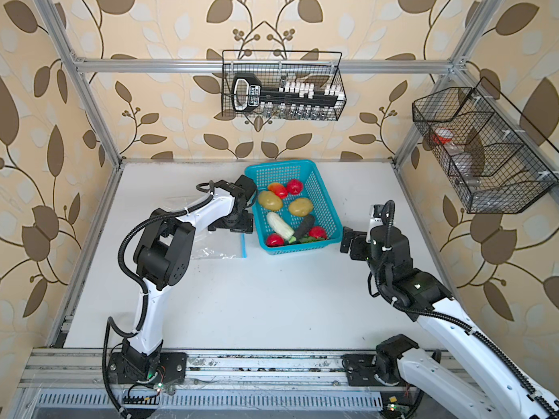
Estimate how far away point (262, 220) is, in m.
1.047
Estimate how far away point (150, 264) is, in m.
0.566
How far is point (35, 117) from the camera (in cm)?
79.2
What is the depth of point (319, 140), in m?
1.183
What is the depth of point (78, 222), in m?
0.983
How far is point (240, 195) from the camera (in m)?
0.730
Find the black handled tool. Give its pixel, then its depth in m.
(248, 92), 0.847 m
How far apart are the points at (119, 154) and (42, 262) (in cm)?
55.9
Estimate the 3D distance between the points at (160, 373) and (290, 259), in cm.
47.7
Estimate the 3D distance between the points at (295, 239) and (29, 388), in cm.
79.5
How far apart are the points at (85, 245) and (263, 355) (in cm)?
70.1
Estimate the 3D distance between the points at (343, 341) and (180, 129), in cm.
89.5
